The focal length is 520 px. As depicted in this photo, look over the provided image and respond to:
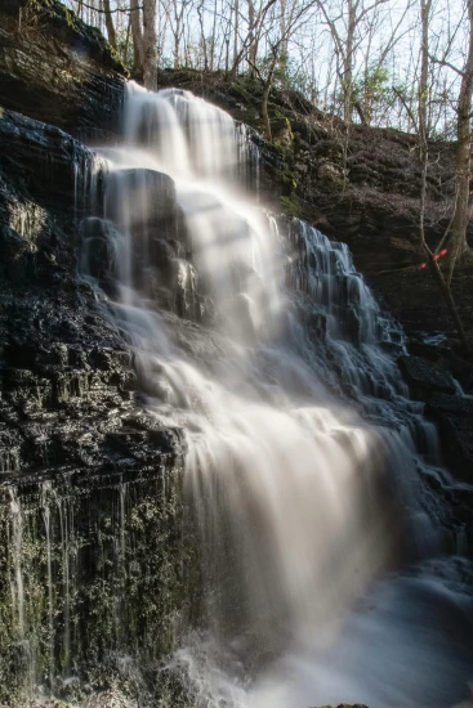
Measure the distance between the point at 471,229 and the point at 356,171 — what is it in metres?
4.77

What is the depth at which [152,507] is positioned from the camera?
5049 millimetres

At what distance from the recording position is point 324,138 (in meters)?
19.6

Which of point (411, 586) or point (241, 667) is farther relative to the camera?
point (411, 586)

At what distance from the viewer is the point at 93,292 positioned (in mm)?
8574

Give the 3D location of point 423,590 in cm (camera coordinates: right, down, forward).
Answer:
(262, 333, 712)

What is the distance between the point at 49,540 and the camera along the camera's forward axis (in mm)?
4267

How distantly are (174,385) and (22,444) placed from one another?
2763 millimetres

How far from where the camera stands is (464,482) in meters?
9.32

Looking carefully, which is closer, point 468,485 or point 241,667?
point 241,667

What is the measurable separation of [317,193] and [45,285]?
1109 centimetres

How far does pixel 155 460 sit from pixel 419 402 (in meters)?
7.24

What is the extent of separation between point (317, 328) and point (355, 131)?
44.1ft

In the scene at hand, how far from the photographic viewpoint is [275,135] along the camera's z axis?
18205 mm

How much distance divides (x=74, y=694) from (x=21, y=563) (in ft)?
4.19

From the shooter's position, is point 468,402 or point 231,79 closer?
point 468,402

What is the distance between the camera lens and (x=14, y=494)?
4109 millimetres

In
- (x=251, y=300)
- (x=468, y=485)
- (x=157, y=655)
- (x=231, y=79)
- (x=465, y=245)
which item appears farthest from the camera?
(x=231, y=79)

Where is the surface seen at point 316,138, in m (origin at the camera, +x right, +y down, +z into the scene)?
(2.77, -7.51, 19.32)

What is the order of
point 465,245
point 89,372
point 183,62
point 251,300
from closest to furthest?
point 89,372
point 251,300
point 465,245
point 183,62

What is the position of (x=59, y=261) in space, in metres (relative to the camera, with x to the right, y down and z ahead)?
(-2.98, -1.52, 8.77)

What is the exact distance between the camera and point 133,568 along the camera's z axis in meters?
4.86

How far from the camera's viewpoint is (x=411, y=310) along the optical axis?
13.6 meters
